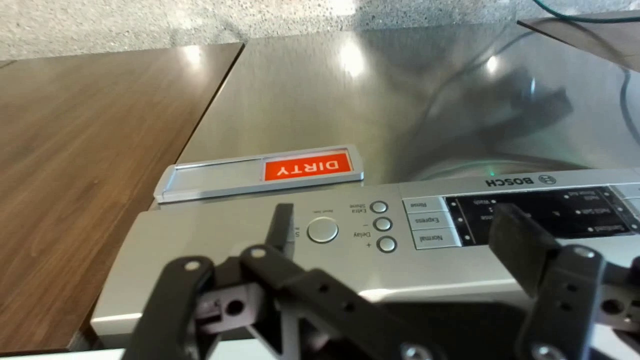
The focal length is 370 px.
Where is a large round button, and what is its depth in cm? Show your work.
Pixel: (322, 230)
Endpoints: (307, 230), (338, 230)
Apparent size = 338 - 307 = 31 px
True size ≈ 2.1 cm
Depth = focal length × true size / apparent size = 370 × 2.1 / 31 = 25.1 cm
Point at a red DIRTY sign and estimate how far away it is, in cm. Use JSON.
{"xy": [307, 166], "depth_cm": 32.5}
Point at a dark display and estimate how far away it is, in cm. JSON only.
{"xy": [575, 212], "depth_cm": 24.7}
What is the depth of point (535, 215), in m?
0.247
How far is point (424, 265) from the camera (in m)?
0.223
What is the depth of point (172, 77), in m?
0.614
